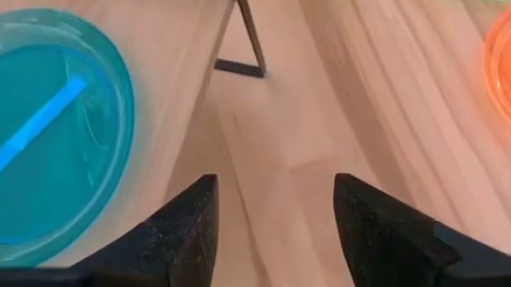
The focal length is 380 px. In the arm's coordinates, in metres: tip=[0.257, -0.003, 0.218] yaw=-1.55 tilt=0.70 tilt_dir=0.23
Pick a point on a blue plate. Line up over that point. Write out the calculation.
Blue plate: pixel (11, 134)
Spot straight below the gripper: (302, 228)
Offset right in the picture ≈ -0.160 m
Offset up in the picture ≈ 0.044 m
Picture right, in the arm's axes = (cos(yaw), sin(yaw)) = (cos(-1.55), sin(-1.55)) = (0.021, -1.000)
Picture up, in the arm's axes = (-sin(yaw), cos(yaw)) = (1.000, 0.021)
Move = offset right * picture right + offset up * picture up = -0.160 * (0.021, -1.000) + 0.044 * (1.000, 0.021) = (0.041, 0.161) m
Target = tip + move = (0.257, -0.003) + (0.041, 0.161) = (0.298, 0.158) m
Distance to move = sqrt(0.041^2 + 0.161^2) = 0.166 m
Lined up before moving (within 0.02 m)? 0.166 >= 0.02, so no
